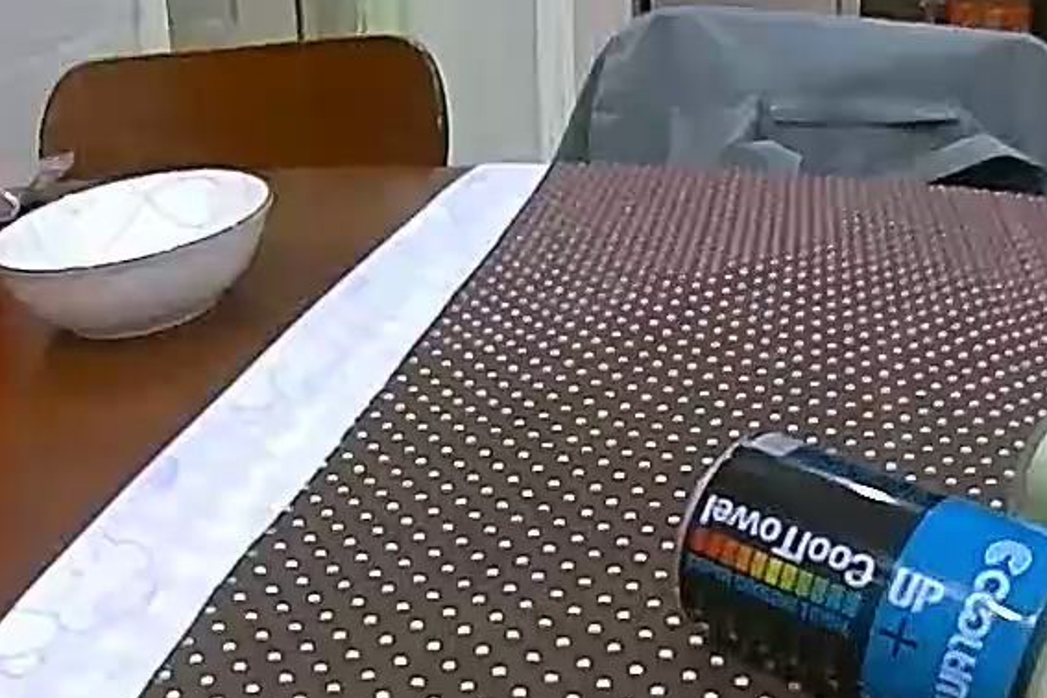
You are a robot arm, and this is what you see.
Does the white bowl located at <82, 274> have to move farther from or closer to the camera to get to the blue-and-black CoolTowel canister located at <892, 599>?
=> Closer
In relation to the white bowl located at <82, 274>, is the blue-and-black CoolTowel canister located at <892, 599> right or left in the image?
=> Right
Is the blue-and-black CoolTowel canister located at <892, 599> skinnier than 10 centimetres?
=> Yep
